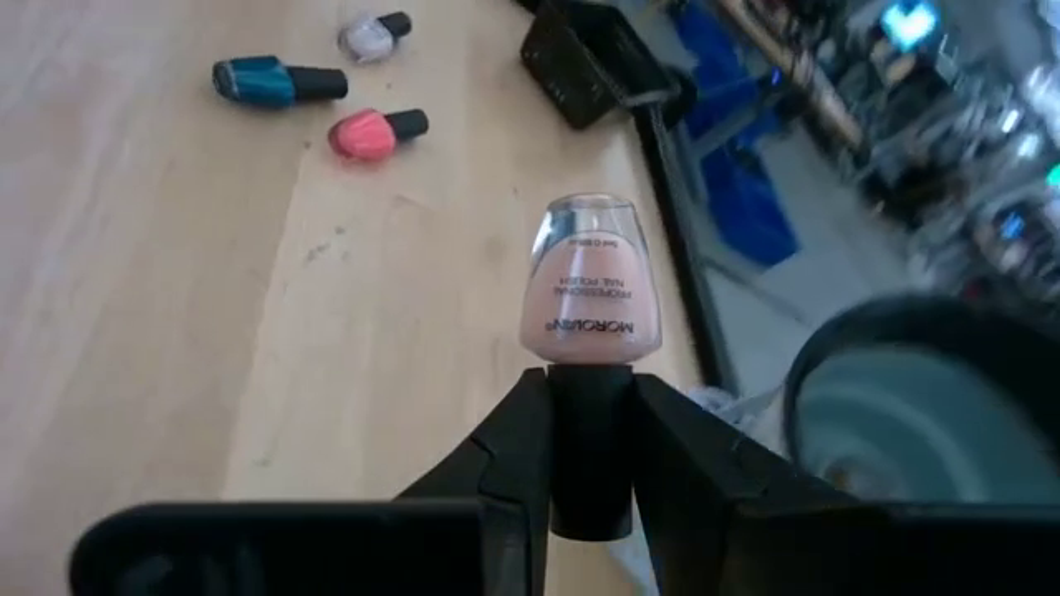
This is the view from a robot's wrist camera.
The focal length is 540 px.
> Based on the photo, is the pale pink bottle too wide to grip with fingers that open to 1 cm?
(a) Yes
(b) No
a
> Look at the pale pink bottle. Is the black slotted basket @ (590,63) farther from the camera than that, or closer?
(a) farther
(b) closer
a
> Is the black slotted basket @ (590,63) located up or down from the pale pink bottle, as seen in the picture?
(a) up
(b) down
a
